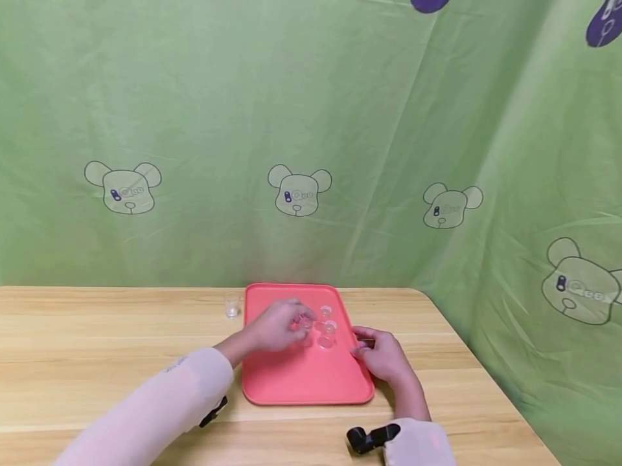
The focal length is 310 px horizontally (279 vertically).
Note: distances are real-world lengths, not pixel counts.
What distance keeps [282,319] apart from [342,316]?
0.708ft

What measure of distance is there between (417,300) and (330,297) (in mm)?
218

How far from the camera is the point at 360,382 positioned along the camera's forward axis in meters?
0.553

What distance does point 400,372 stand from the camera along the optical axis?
0.497 metres

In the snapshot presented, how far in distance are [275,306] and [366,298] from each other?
32.1 centimetres

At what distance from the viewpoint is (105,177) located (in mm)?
506

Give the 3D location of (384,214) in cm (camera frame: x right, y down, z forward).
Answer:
(15.1, -4.4, 67.8)

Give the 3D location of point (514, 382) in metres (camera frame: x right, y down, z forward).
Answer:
(0.356, 0.294, 0.602)

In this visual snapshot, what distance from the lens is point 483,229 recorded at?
67.6cm

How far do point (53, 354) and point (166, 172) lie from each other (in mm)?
399

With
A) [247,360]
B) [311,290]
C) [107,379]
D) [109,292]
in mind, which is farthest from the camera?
[311,290]

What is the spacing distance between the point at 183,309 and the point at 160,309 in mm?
47

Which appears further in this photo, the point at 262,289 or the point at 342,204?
the point at 262,289

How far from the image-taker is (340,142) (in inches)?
22.17

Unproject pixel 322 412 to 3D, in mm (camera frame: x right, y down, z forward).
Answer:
(18, 314, 501)

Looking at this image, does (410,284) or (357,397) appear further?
(410,284)

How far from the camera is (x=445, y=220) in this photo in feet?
2.343

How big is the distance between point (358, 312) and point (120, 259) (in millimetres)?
535

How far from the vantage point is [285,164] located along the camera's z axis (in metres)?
0.570

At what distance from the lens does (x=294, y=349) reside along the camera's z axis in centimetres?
59.3

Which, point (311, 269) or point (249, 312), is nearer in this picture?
point (249, 312)

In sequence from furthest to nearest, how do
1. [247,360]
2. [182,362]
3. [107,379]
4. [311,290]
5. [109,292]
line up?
[311,290] > [109,292] > [247,360] > [107,379] > [182,362]

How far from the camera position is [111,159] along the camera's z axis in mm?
492
